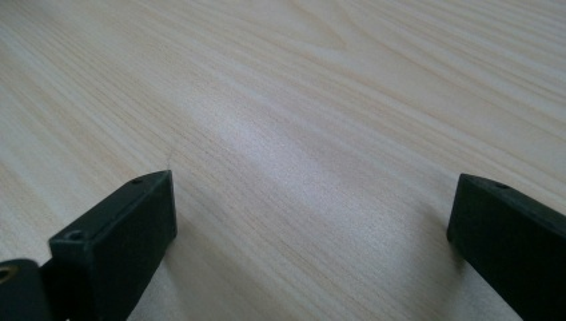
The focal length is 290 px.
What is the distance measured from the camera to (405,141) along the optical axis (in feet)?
0.374

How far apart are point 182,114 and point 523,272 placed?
0.119 m

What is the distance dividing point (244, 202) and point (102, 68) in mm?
95

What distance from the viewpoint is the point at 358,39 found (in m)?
0.141

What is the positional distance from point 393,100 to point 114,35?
0.137m

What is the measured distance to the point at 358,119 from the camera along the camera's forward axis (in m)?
0.119

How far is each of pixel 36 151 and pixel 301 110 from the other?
10.7 cm

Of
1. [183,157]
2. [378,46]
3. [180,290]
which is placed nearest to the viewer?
[180,290]

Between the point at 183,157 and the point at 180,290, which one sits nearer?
the point at 180,290

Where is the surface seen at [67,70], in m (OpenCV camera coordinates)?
(-0.100, -0.042, 0.133)

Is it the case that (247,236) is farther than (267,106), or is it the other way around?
(267,106)

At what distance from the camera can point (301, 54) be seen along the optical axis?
0.136 metres

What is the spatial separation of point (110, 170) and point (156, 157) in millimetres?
18

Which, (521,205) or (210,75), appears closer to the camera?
(521,205)

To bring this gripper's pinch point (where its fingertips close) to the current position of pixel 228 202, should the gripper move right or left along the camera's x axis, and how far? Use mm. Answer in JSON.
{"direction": "left", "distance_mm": 28}

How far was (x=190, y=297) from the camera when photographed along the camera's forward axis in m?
0.090

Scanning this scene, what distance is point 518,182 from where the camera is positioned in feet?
0.346

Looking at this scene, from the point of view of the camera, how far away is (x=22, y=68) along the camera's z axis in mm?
134

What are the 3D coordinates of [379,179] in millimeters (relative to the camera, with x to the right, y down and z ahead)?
(36, 7, 107)

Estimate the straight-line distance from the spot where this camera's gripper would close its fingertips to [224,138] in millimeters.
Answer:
35

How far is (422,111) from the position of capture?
0.120m

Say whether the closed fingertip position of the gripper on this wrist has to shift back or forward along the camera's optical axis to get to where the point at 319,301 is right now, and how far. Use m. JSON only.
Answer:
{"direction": "back", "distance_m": 0.024}

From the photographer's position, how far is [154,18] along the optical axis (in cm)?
14.9

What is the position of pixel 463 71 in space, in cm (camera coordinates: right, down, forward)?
(8.2, -4.0, 13.0)

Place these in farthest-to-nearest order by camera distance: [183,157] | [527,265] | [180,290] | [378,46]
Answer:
[378,46]
[183,157]
[180,290]
[527,265]

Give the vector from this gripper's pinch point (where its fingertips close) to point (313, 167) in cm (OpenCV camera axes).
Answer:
(0.3, -0.4, -0.3)
